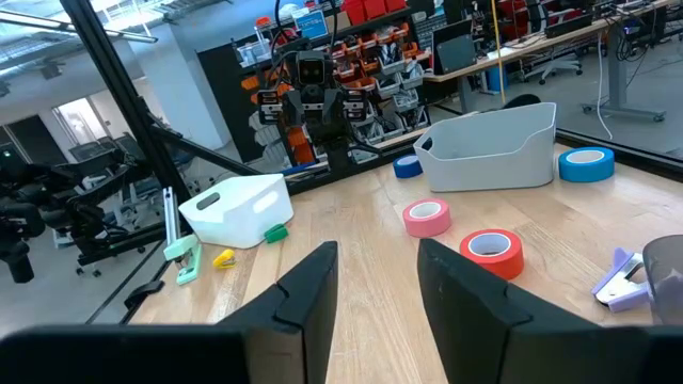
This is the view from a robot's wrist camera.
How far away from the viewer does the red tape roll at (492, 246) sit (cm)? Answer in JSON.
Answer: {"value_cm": 35.5}
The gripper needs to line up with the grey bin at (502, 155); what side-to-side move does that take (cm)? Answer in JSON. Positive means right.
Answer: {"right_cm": 20.5}
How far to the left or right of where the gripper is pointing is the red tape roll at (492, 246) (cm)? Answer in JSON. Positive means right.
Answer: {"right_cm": 14.3}
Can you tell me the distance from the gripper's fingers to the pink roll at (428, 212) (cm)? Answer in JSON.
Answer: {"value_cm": 38.5}
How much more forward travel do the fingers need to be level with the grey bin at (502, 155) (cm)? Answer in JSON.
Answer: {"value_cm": 36.0}
